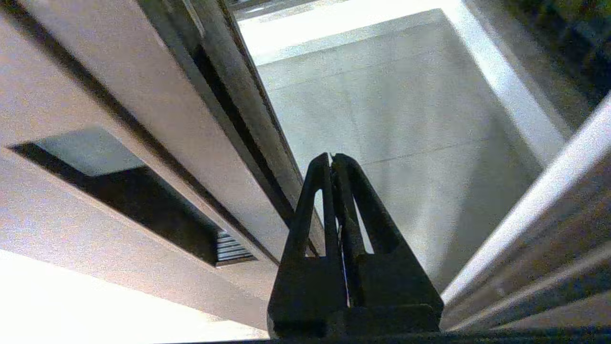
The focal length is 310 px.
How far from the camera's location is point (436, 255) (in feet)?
3.438

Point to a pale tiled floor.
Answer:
[410,109]
